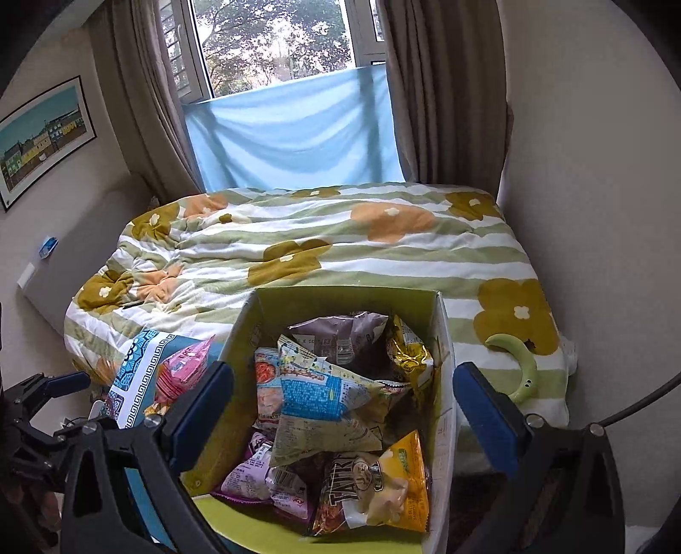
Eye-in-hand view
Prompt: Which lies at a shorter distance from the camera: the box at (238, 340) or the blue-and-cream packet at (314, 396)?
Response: The blue-and-cream packet.

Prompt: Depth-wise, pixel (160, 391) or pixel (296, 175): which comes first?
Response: Pixel (160, 391).

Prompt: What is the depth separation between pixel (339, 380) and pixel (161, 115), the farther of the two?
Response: 71.8 centimetres.

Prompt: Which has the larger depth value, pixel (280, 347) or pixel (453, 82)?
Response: Pixel (453, 82).

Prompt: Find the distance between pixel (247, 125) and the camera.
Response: 120.1 centimetres.

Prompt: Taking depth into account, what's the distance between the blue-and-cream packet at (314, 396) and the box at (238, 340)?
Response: 14.7 centimetres.

